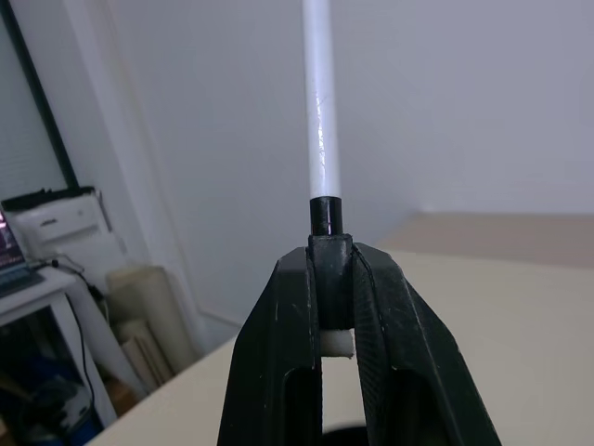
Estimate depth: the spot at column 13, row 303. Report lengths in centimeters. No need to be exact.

87 centimeters

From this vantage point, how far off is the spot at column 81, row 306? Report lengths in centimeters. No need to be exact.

102 centimeters

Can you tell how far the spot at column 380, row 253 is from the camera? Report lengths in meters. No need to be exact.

0.09 meters

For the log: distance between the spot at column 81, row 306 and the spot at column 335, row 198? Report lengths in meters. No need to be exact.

1.13 meters

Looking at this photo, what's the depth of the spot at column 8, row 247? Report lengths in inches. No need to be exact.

42 inches

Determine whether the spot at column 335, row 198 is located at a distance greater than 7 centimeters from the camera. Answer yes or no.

Yes

